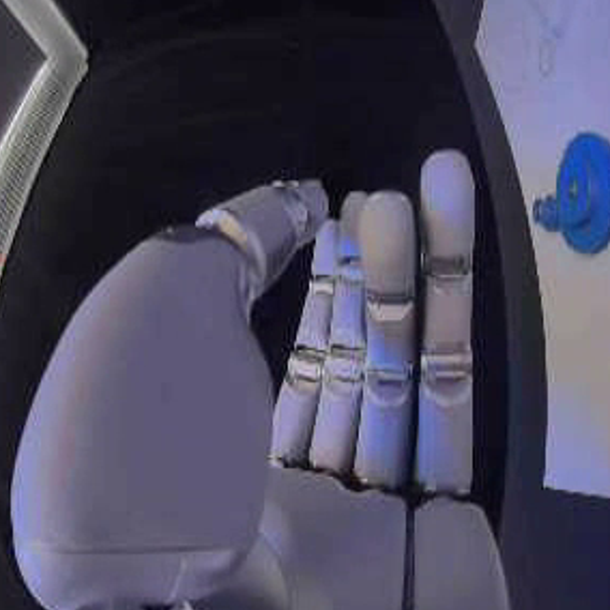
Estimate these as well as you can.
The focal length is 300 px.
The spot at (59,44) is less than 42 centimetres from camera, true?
no
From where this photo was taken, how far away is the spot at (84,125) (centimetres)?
91.6 centimetres
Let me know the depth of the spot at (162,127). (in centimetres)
80.4 centimetres
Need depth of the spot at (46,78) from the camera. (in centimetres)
89.1 centimetres
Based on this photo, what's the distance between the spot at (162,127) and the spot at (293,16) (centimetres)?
54.2 centimetres
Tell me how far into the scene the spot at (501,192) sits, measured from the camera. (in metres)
0.299 metres
